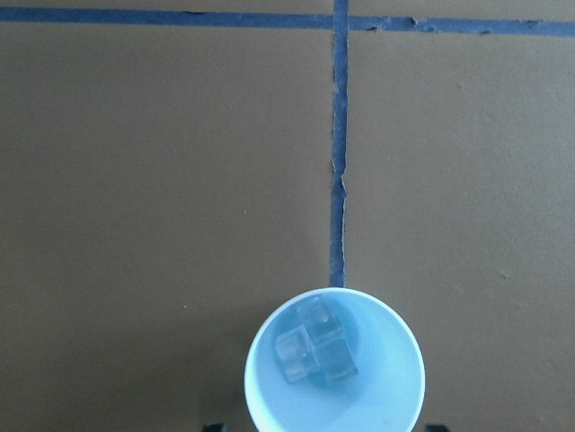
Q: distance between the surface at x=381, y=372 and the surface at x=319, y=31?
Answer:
About 215 millimeters.
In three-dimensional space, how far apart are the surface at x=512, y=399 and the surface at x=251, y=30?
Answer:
About 291 millimeters.
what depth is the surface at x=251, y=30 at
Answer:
About 275 millimeters.
